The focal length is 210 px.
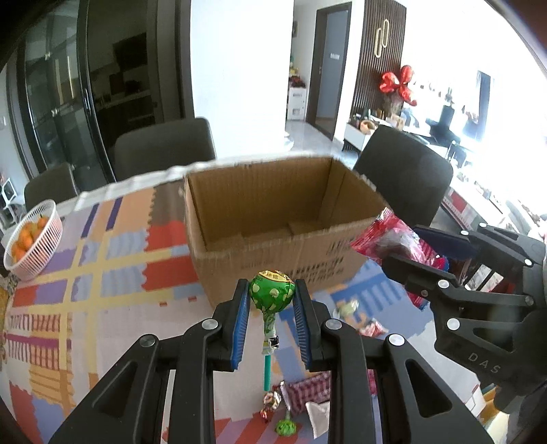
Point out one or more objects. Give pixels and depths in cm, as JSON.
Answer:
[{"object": "cardboard box", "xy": [274, 212], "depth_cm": 35.6}, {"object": "checked packet", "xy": [309, 391], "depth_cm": 20.3}, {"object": "green lollipop", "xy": [272, 294], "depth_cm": 10.4}]

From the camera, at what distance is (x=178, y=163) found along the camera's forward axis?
640 mm

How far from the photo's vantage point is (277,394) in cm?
19.8

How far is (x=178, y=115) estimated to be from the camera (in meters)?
1.160

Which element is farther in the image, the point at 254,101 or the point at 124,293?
the point at 254,101

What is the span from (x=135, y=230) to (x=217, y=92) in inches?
41.00

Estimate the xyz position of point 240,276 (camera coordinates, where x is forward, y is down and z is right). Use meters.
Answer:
(0.204, 0.043, -0.031)

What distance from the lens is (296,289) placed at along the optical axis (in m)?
0.106

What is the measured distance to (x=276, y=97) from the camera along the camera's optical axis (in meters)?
1.152

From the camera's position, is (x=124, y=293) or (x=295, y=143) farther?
(x=295, y=143)

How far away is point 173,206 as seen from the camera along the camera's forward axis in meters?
0.441

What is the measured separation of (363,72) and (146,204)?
2.524 m

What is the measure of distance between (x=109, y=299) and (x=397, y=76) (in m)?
3.099

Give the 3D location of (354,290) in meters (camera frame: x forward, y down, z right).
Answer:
(0.316, 0.094, 0.137)

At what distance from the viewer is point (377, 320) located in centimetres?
27.7

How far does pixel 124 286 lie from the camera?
293mm

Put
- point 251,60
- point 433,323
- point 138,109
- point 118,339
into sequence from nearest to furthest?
point 118,339 → point 433,323 → point 251,60 → point 138,109

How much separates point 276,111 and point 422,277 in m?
1.400
